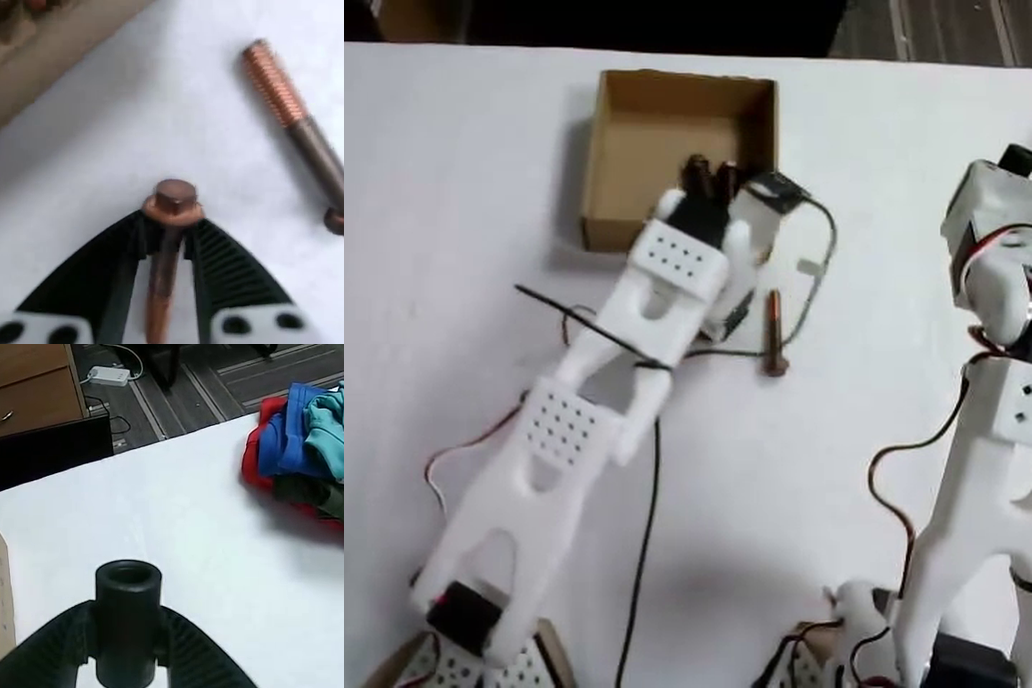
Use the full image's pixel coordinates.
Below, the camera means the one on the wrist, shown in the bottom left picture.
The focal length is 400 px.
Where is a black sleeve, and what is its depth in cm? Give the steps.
Location: (128, 610)
Opposite edges: (96, 625), (161, 627)
Size in pixels = sqrt((161 - 96)^2 + (627 - 625)^2) = 65 px
Real size ≈ 2.1 cm
Distance from the camera = focal length * real size / size in pixels = 400 * 2.1 / 65 = 12.9 cm
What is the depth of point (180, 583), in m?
0.36
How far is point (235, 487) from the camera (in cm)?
41.4
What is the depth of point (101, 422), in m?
1.06
